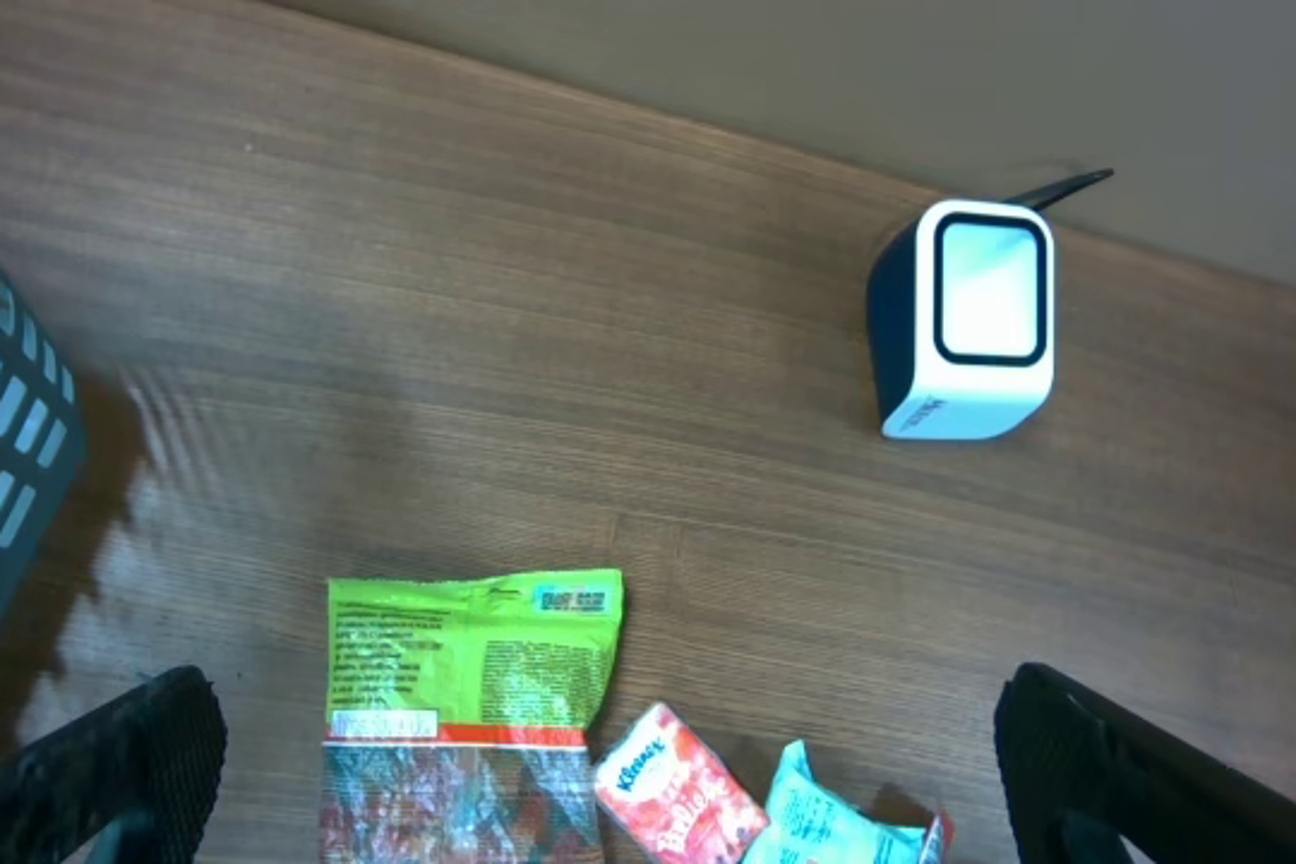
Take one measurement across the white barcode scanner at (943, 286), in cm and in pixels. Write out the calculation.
True span ≈ 10.3 cm
Opposite edges: (875, 267), (1052, 318)
Span in pixels = √((1052 − 875)² + (318 − 267)²) = 184 px
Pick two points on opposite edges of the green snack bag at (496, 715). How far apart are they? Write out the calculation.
True span ≈ 12.0 cm
Opposite edges: (327, 715), (591, 715)
Span in pixels = 591 − 327 = 264 px
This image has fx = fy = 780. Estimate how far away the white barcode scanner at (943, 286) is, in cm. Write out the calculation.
Distance = focal length × true span / span in pixels = 780 × 10.3 / 184 = 43.7 cm
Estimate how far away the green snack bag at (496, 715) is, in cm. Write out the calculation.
Distance = focal length × true span / span in pixels = 780 × 12.0 / 264 = 35.5 cm
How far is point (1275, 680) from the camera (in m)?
0.474
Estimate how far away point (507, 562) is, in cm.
40.9
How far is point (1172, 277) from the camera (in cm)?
57.1
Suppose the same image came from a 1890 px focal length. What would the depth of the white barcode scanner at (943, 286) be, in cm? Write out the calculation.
Distance = focal length × true span / span in pixels = 1890 × 10.3 / 184 = 105.8 cm
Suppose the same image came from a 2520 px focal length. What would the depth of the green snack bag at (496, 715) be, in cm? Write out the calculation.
Distance = focal length × true span / span in pixels = 2520 × 12.0 / 264 = 114.5 cm
